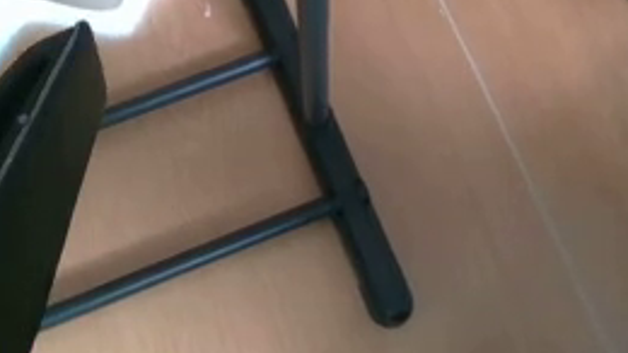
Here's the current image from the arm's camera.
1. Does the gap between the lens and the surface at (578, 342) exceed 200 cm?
no
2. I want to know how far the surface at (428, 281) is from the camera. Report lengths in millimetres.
763 mm
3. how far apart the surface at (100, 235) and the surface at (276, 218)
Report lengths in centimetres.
17.0 cm
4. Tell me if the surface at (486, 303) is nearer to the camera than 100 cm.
yes
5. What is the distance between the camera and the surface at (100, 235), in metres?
0.777 m
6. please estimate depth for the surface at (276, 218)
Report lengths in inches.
30.2 in
